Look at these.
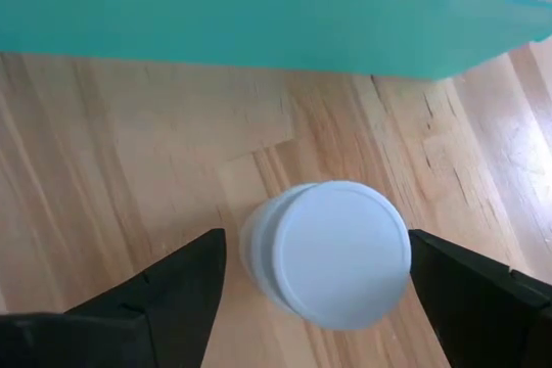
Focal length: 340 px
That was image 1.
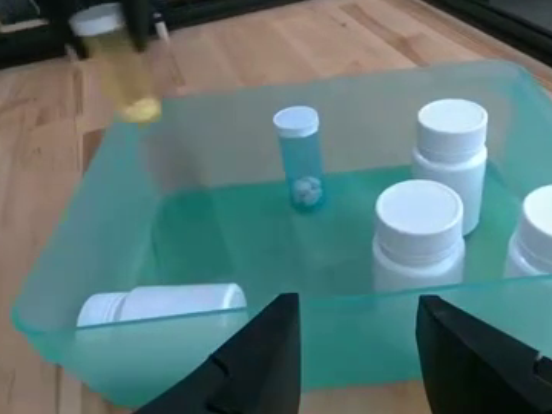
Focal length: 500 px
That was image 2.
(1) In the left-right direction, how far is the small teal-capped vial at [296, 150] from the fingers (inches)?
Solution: 0.9 left
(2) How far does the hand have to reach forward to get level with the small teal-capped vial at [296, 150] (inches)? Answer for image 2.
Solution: 7.4
